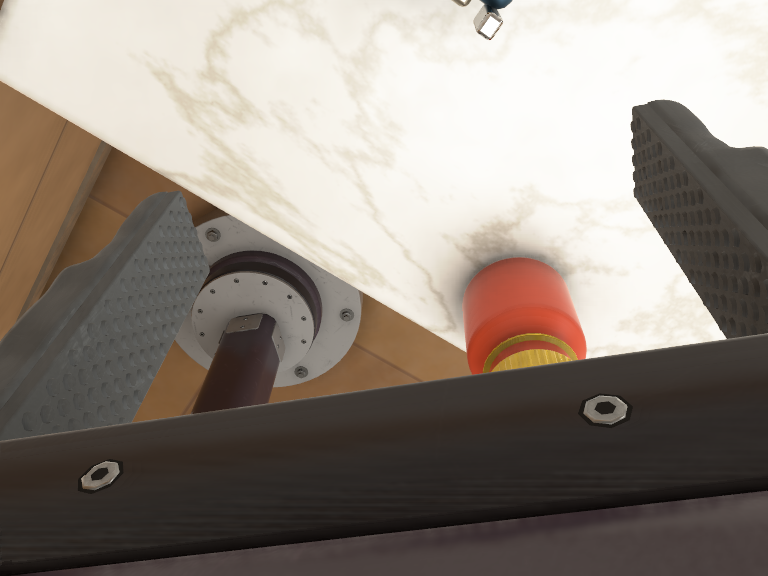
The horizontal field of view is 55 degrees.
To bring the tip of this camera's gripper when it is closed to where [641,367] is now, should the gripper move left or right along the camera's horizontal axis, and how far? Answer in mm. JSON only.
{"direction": "right", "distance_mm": 20}

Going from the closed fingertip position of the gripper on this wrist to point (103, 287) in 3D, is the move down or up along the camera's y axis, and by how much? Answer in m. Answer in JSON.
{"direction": "down", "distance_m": 0.024}

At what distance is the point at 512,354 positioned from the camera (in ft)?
1.158

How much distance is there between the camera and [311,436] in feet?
0.241

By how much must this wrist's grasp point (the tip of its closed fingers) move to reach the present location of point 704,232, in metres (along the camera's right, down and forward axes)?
(0.051, 0.014, -0.056)

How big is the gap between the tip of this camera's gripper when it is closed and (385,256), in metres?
0.236

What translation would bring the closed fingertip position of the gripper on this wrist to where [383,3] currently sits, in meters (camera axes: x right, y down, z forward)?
(-0.006, -0.113, 0.167)

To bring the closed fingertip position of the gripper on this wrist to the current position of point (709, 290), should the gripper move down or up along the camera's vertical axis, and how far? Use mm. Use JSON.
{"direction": "down", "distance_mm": 24}

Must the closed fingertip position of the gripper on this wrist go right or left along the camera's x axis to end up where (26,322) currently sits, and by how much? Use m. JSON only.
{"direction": "left", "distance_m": 0.071}

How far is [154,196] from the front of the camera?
0.183 meters

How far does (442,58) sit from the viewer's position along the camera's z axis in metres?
0.363

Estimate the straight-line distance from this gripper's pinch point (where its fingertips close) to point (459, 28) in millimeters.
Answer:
202

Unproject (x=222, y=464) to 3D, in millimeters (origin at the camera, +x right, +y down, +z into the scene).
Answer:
(-16, 17, 72)

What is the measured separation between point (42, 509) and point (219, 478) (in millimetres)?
18

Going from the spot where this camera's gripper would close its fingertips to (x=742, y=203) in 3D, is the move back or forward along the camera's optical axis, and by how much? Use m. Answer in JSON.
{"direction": "back", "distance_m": 0.065}

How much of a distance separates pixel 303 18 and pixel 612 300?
0.762 ft

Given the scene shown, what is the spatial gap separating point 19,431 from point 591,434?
8.6 centimetres

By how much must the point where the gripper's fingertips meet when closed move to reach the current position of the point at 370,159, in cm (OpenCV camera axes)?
(-1.3, -4.5, 20.7)

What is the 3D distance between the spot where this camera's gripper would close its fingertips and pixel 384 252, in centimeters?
23.4

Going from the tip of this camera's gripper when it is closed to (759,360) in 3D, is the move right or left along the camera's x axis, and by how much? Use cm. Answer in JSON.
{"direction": "right", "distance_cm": 3.0}
